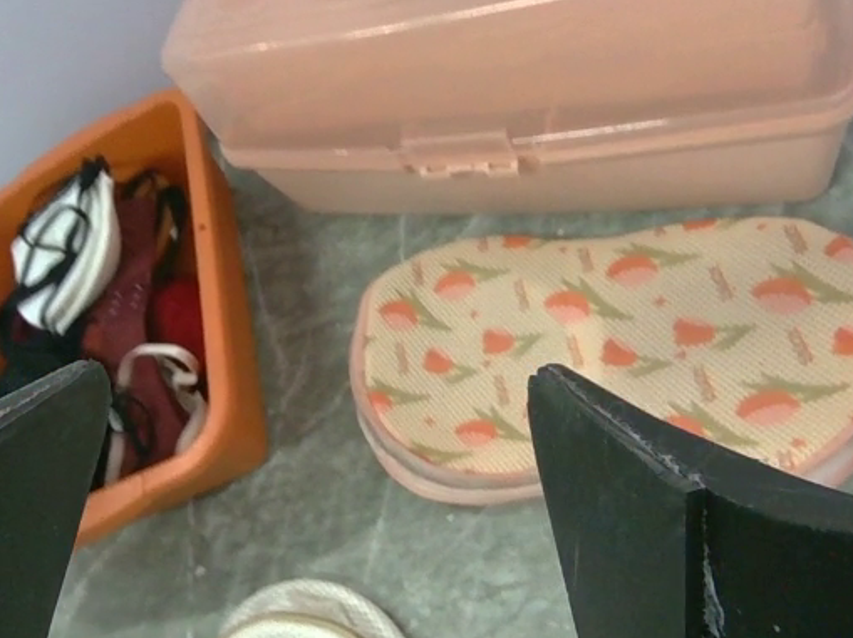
Input: Work out how far left or right the lid @ (674, 22) is from the claw. Give it in mm. A rough figure will do. Just the number. Use signs: + is right.
Output: 165
